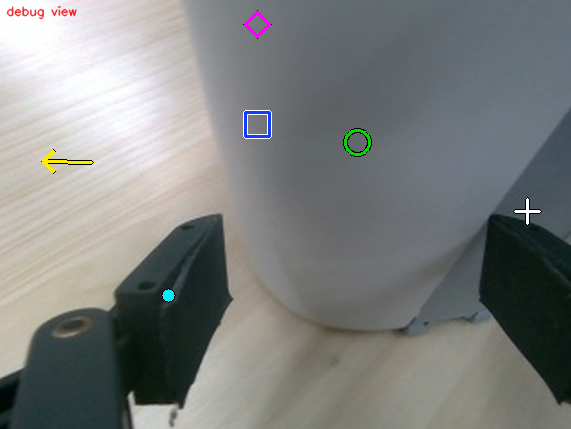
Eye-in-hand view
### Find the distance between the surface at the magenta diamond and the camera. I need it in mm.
77

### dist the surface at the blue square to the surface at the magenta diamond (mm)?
25

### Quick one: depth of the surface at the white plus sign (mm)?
90

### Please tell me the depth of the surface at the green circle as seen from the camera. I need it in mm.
88

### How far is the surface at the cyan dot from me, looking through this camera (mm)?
73

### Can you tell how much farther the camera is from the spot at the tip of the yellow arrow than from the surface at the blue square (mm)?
128

